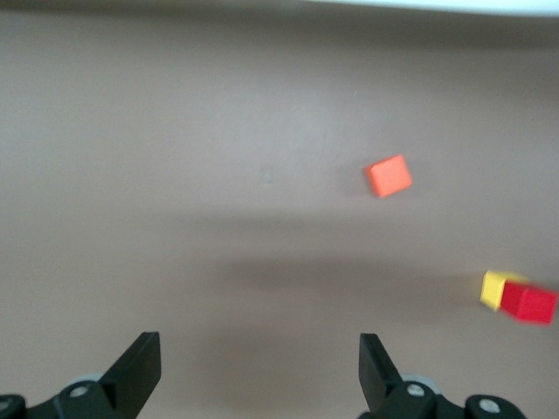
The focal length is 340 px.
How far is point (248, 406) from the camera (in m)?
0.62
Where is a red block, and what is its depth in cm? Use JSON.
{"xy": [530, 303], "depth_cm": 48.9}
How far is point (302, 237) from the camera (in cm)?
57.8
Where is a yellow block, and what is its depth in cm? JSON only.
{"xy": [493, 278], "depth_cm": 55.9}
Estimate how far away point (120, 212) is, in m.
0.57
